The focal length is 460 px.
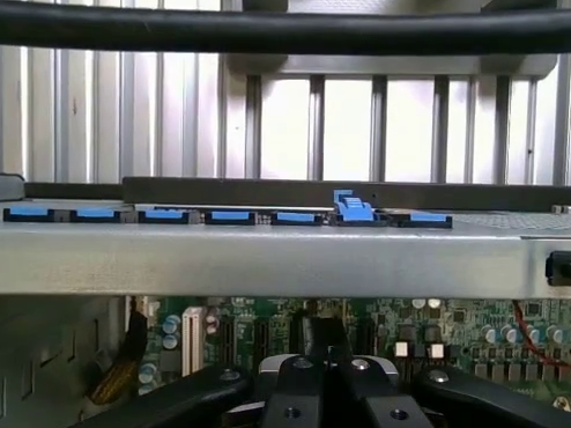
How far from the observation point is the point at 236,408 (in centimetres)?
10.2

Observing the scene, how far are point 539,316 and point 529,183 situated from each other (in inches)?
3.29

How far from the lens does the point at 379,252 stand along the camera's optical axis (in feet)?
0.386

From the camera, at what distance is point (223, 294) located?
0.383 feet

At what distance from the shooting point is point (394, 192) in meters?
0.272

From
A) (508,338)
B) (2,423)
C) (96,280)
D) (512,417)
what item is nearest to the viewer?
(512,417)

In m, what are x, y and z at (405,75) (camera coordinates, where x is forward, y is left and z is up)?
(0.285, -0.075, 0.087)

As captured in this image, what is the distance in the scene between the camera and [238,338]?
0.272 meters

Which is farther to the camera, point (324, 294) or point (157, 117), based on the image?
point (157, 117)

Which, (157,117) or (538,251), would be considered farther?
(157,117)

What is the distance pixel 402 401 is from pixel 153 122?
0.237 meters

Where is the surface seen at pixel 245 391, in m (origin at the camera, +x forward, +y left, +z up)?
(0.104, 0.009, -0.041)

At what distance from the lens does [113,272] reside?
0.115 m

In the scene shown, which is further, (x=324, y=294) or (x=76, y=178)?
(x=76, y=178)

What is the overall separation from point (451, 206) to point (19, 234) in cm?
23.2

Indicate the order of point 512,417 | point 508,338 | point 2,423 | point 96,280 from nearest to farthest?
1. point 512,417
2. point 96,280
3. point 2,423
4. point 508,338

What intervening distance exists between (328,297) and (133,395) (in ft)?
0.663

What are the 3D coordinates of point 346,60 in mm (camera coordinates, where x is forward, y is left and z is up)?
(279, -37, 94)

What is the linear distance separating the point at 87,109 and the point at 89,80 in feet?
0.059

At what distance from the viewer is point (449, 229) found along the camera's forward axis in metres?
0.132

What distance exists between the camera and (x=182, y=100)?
0.927 ft

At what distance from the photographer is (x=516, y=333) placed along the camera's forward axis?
0.272 meters

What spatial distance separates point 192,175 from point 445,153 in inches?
6.32
